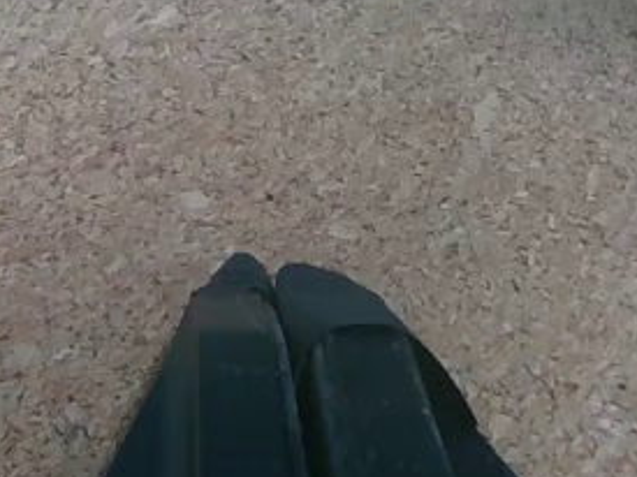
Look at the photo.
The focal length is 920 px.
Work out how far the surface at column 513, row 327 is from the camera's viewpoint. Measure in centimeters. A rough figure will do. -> 11
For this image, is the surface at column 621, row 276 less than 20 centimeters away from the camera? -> yes
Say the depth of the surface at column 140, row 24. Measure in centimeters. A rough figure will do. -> 13
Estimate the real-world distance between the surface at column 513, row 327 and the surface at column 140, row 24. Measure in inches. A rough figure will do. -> 3
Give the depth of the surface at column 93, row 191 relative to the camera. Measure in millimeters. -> 112
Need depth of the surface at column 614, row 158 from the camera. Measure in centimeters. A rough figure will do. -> 13
